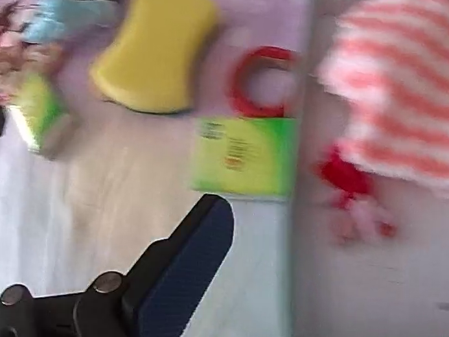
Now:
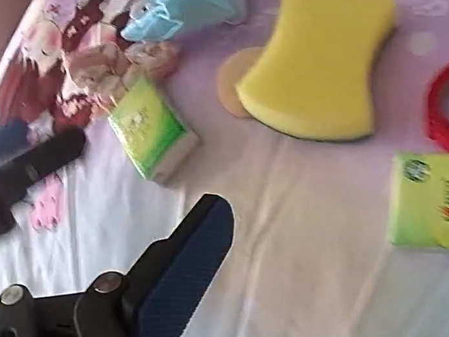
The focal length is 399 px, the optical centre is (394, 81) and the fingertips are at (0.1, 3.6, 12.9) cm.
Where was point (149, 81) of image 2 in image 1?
[41, 75]
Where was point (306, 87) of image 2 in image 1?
[141, 73]
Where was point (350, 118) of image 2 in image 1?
[167, 95]
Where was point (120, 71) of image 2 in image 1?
[18, 67]
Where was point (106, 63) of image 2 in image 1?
[9, 61]
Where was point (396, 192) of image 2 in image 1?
[196, 148]
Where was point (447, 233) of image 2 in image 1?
[230, 179]
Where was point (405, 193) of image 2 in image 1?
[202, 148]
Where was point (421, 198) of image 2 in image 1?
[213, 151]
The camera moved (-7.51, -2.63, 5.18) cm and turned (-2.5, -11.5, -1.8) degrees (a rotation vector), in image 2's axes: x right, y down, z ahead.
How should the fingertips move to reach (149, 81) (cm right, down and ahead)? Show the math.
Match in image 1: (41, 75)
Lens distortion: too large to triangulate
Depth by eye ≈ 24.3 cm
Right of the camera ≈ -17.3 cm
Down from the camera ≈ 0.0 cm
Offset = (right, down, depth) − fingertips = (-17.3, 0.0, 24.3) − (0.1, 3.6, 12.9) = (-17.4, -3.6, 11.4) cm
If I closed now, would that point be between the fingertips? no
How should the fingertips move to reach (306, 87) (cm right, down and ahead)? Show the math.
Match in image 1: (141, 73)
Lens distortion: too large to triangulate
Depth by eye ≈ 20.7 cm
Right of the camera = (x − centre x) × depth / focal length = (306 − 394) × 20.7 / 399 = -4.6 cm
Down from the camera = (y − centre y) × depth / focal length = (87 − 81) × 20.7 / 399 = 0.3 cm
Offset = (right, down, depth) − fingertips = (-4.6, 0.3, 20.7) − (0.1, 3.6, 12.9) = (-4.7, -3.3, 7.8) cm
If I closed now, would that point be between the fingertips? no
